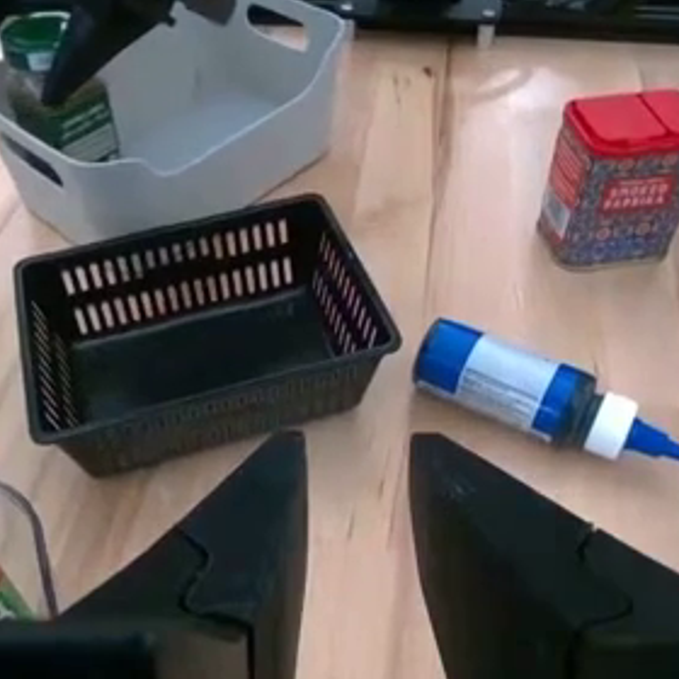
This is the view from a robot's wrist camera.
In reality, the black basket is 6.2 inches wide.
The black basket at [212, 333] and the red paprika can at [636, 137] sit about 9.1 inches from each other.
